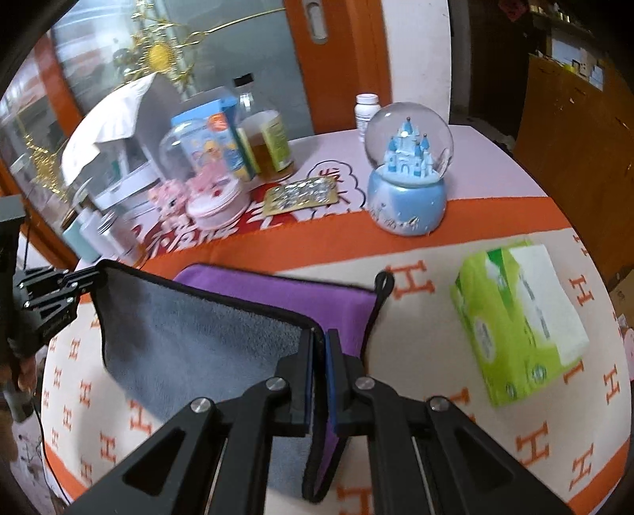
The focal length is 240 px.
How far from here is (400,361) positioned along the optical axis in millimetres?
206

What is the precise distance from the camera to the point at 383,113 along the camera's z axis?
21.1cm

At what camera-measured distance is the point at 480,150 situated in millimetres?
383

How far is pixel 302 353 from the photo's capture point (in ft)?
0.327

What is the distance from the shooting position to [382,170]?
0.246 meters

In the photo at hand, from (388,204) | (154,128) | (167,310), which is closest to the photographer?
(167,310)

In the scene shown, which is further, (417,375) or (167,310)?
(417,375)

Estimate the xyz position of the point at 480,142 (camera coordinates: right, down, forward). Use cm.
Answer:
(37.3, -30.0, 40.5)

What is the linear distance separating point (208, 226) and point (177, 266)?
82 mm

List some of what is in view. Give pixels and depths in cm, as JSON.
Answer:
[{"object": "tabletop", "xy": [456, 357], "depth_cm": 19.5}]

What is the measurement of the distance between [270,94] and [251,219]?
0.343 meters

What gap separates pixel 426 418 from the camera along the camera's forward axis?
6.1cm

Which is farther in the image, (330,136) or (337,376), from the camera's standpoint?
(330,136)

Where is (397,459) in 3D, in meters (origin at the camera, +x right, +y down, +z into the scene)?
(0.019, 0.046, 0.044)

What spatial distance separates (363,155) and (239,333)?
0.393 meters

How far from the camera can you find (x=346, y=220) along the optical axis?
0.319 meters

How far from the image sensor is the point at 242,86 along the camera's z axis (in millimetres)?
268
